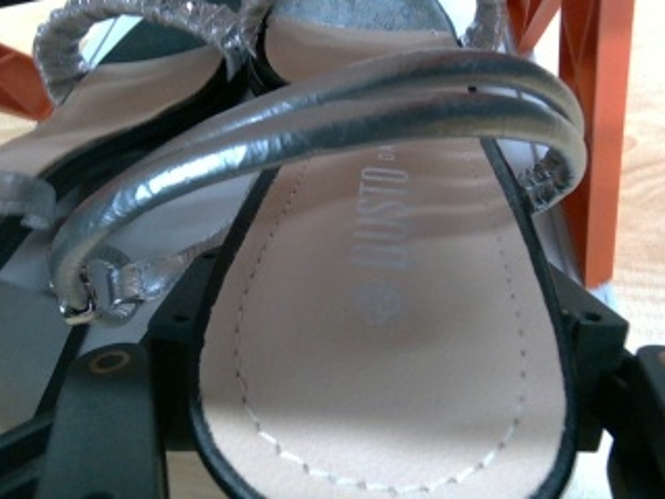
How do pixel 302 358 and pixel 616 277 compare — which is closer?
pixel 302 358

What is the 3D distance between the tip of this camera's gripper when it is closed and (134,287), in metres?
0.059

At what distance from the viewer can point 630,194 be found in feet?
0.490

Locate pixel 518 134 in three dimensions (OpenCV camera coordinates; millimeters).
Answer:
(29, -18, 70)

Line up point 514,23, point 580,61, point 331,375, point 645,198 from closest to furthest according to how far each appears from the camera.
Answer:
point 331,375
point 580,61
point 645,198
point 514,23

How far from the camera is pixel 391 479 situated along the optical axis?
52mm

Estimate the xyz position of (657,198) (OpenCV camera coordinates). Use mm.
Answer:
(105, -16, 146)

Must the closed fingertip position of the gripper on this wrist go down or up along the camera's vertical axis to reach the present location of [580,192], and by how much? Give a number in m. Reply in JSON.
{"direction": "up", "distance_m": 0.021}

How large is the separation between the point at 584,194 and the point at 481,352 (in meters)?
0.077

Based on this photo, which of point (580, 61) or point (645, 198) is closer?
point (580, 61)

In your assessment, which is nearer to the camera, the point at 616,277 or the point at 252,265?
the point at 252,265

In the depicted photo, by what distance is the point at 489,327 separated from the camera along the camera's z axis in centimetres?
6.4

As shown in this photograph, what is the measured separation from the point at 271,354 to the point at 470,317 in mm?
29

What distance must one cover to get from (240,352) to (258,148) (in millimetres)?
29

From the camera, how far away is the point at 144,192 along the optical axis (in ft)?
0.216

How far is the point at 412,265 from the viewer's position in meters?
0.072

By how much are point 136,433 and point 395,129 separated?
0.167 feet

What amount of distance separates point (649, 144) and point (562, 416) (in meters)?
0.143

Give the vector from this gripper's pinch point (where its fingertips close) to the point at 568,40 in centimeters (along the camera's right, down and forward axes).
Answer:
(5.8, -6.4, 1.1)

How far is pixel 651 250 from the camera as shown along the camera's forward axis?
0.137 m

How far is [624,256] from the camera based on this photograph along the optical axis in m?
0.138

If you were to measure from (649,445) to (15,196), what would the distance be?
127 mm

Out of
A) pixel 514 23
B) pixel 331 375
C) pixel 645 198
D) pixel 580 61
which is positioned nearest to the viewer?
pixel 331 375

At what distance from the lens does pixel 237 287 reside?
71 millimetres

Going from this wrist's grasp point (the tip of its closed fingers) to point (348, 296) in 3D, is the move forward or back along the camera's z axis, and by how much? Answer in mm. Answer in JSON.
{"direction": "back", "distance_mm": 44}

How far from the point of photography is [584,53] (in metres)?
0.111

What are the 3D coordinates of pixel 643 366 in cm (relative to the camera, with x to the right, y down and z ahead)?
(4.2, 1.6, 6.1)
